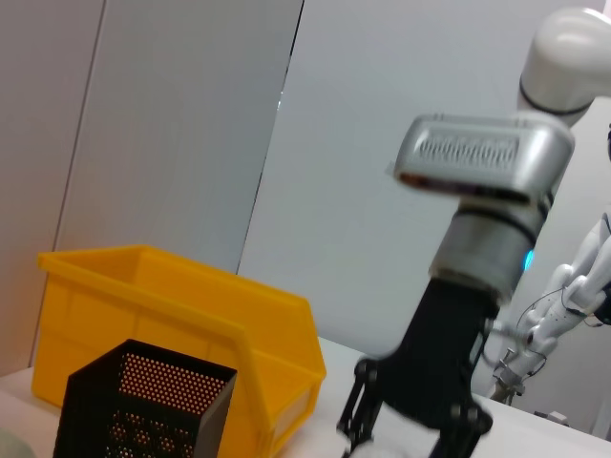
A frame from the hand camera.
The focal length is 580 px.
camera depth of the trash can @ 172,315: 419 millimetres.
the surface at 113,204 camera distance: 578 millimetres.
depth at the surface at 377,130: 833 millimetres.
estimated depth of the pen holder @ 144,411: 287 millimetres.
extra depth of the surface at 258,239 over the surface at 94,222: 334 millimetres.
